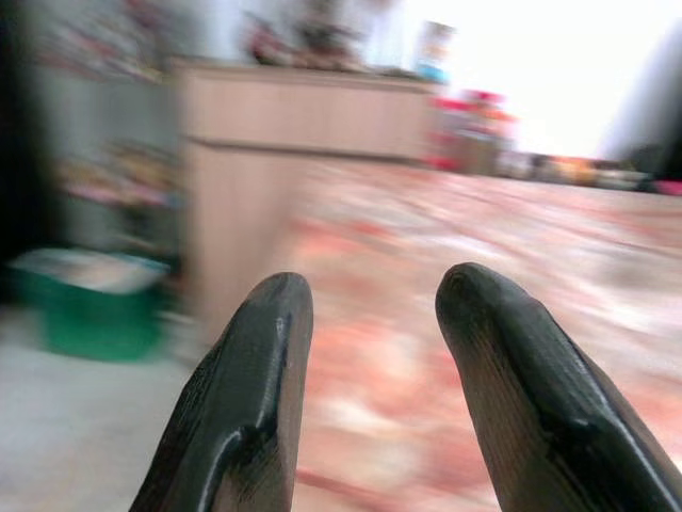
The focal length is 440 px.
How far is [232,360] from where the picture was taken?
0.211ft

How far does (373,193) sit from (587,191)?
20.61 inches

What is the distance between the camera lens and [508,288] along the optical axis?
8.3cm

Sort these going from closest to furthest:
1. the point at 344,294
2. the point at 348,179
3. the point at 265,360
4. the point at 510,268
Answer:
the point at 265,360, the point at 344,294, the point at 510,268, the point at 348,179

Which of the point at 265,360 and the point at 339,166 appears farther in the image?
the point at 339,166

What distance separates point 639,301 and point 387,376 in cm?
32.8

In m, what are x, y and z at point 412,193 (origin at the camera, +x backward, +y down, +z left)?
(-0.816, -0.121, -0.125)

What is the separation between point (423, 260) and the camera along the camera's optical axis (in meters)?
0.496

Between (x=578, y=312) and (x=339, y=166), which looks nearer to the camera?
(x=578, y=312)

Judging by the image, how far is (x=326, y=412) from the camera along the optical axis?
267mm

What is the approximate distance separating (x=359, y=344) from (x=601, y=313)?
26.1 centimetres

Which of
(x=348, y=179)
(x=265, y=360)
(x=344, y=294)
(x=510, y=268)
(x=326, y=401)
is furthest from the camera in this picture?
(x=348, y=179)

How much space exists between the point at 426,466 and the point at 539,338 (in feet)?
0.650

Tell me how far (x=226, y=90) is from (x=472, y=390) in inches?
38.92

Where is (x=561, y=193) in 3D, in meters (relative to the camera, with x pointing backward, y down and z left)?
(-0.933, -0.140, -0.465)

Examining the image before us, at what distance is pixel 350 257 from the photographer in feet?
1.590

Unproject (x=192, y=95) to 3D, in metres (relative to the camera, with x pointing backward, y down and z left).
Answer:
(-0.949, -0.360, 0.343)

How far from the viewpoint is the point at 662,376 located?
1.121ft

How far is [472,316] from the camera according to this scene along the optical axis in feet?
0.277

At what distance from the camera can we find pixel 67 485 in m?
0.920

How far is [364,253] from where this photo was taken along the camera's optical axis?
0.498m

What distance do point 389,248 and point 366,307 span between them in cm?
14.5

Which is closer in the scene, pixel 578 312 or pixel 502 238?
pixel 578 312
